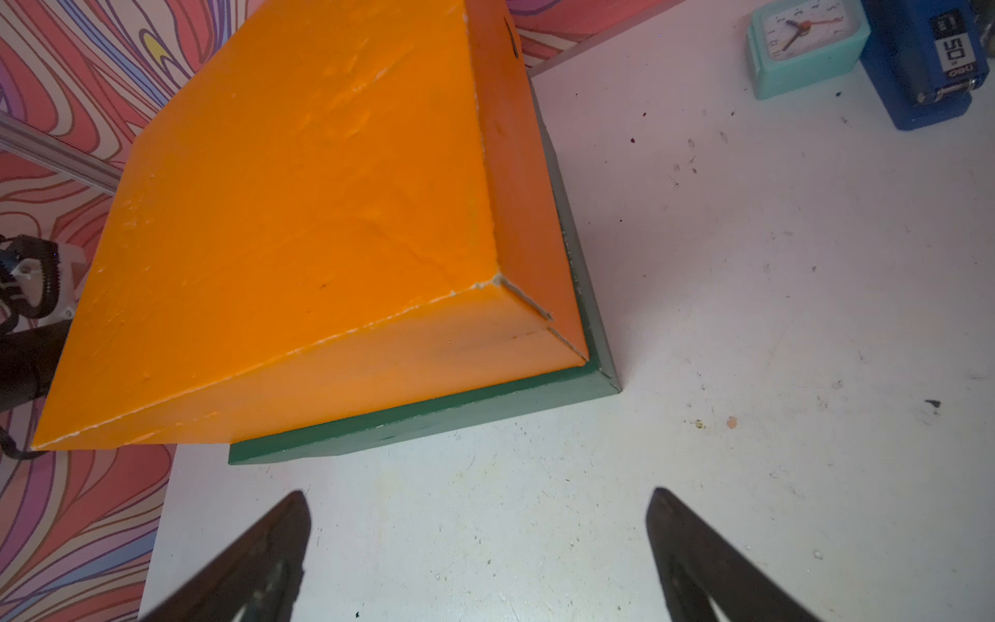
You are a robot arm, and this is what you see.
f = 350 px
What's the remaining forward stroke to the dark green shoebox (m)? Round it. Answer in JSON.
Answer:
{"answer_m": 0.11}
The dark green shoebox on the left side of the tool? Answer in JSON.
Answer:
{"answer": false}
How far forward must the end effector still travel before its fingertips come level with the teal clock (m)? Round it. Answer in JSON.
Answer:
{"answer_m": 0.27}
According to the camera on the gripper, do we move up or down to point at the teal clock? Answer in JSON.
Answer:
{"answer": "up"}
